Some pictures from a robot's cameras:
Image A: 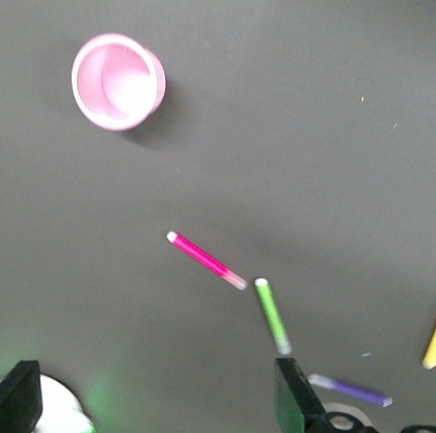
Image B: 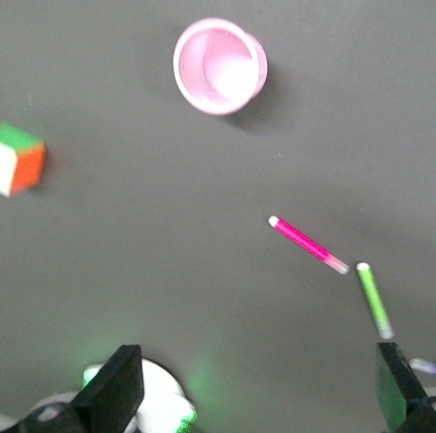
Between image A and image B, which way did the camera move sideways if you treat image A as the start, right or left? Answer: left
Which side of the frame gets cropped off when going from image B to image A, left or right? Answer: left
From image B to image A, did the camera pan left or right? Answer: right
